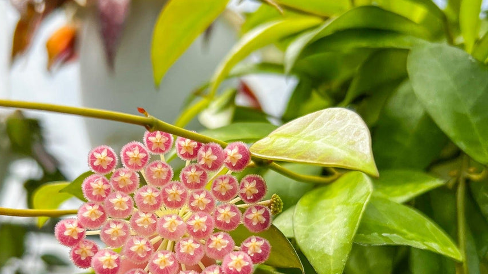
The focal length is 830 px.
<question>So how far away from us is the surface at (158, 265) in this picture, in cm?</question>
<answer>Roughly 23.9 centimetres from the viewpoint.</answer>
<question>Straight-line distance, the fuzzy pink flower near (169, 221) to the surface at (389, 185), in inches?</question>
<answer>approx 3.2 inches</answer>
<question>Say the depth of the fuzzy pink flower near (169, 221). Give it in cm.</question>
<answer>Maybe 23.7 centimetres.</answer>
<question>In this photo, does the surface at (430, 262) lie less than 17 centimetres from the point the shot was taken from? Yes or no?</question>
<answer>No.</answer>
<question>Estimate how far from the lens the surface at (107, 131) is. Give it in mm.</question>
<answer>Approximately 423 millimetres.</answer>
